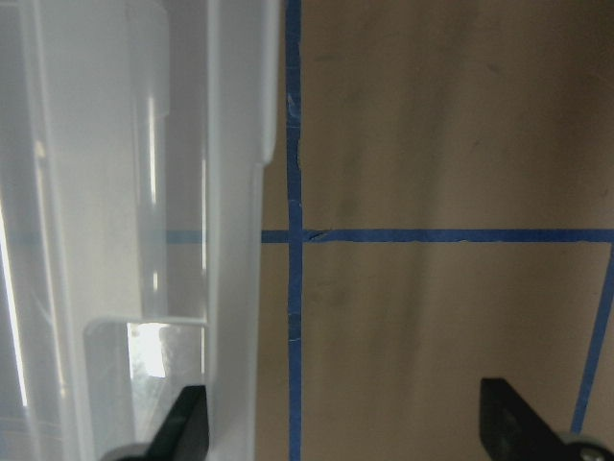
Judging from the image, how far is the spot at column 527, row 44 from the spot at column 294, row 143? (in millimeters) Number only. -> 164
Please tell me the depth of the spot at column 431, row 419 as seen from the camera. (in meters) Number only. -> 0.369
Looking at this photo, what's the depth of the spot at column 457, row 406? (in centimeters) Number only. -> 36.6
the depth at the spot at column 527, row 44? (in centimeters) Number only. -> 28.5
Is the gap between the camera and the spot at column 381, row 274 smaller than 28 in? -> yes
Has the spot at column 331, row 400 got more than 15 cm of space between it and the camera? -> yes
